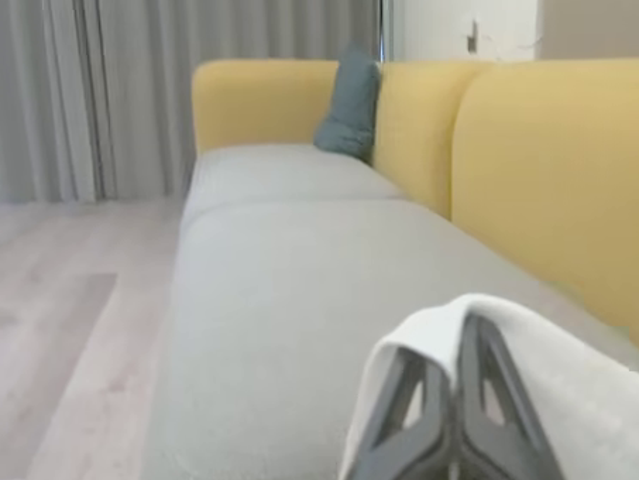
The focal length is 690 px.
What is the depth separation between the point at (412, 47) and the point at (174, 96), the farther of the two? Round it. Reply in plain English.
The gap is 0.6 m.

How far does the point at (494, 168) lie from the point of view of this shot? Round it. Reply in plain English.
I'd say 1.4 m.

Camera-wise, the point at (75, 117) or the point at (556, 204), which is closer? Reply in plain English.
The point at (556, 204), by the look of it.

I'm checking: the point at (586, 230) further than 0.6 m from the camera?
yes

